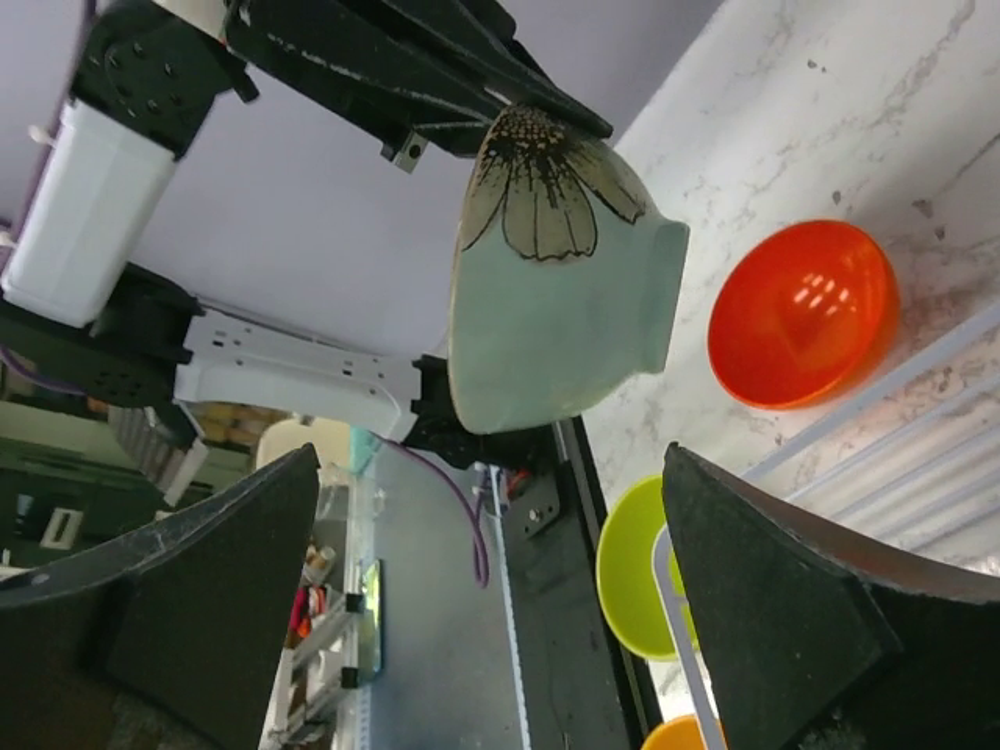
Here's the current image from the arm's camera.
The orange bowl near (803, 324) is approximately 111 mm in width.
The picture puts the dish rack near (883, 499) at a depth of 327 mm.
